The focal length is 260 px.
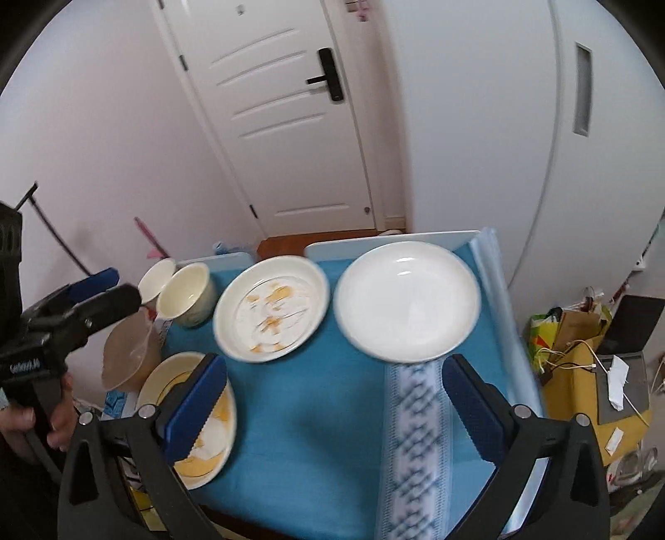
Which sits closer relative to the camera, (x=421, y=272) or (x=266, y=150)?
(x=421, y=272)

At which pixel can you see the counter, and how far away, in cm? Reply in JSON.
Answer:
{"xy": [333, 407], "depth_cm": 26.6}

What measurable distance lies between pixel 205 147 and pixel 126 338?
1.109 meters

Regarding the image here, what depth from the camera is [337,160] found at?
116.7 cm

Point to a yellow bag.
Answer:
[544, 332]

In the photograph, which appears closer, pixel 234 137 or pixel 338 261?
pixel 338 261

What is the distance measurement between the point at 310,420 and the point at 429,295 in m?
0.220

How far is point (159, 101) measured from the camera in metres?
0.710

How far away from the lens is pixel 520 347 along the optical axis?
0.229 metres

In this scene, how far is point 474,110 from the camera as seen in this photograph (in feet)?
0.999

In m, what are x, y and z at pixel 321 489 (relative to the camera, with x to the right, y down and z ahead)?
(-0.011, 0.218, 0.203)

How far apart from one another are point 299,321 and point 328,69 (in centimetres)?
102.5

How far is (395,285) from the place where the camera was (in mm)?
352

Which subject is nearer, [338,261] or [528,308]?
[338,261]

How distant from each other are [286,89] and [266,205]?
0.724 metres

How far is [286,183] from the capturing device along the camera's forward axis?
1325 mm

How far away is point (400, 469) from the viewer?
0.200m

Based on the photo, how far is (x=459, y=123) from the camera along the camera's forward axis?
0.331 m

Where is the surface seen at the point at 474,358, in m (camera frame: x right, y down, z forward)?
(0.171, 0.091, 0.264)
